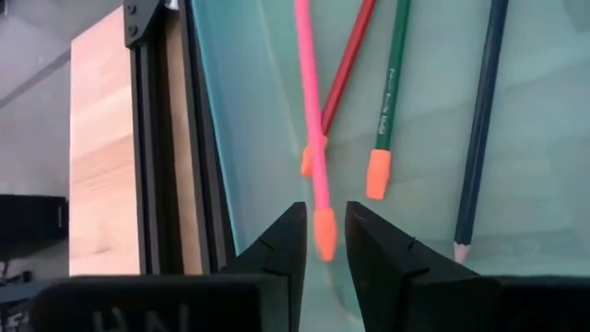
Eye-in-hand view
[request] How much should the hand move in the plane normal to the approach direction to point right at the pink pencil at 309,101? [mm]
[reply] left 4, up 32
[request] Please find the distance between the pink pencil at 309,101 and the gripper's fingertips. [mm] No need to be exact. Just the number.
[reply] 88
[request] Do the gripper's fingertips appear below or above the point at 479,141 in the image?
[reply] below
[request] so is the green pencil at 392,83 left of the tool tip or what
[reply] no
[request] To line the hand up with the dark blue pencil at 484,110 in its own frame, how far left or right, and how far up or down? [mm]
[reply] right 76, up 34
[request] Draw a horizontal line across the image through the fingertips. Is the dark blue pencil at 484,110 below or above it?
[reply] above
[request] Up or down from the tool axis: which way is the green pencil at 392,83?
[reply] up
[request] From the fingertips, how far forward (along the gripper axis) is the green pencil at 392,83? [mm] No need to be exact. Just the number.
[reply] 67
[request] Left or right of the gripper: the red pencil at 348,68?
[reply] right
